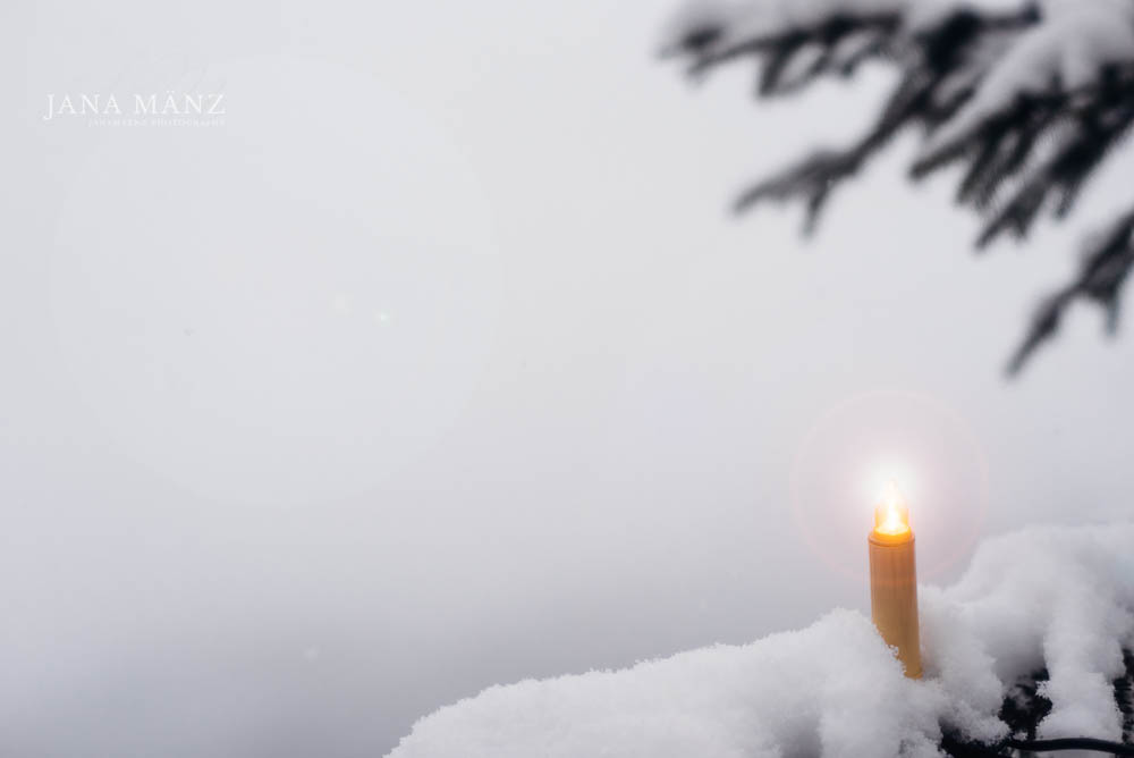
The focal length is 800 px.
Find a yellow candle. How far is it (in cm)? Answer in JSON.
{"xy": [895, 580], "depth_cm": 34.7}
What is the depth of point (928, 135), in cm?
28.1
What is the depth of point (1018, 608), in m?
0.396
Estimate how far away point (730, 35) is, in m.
0.261
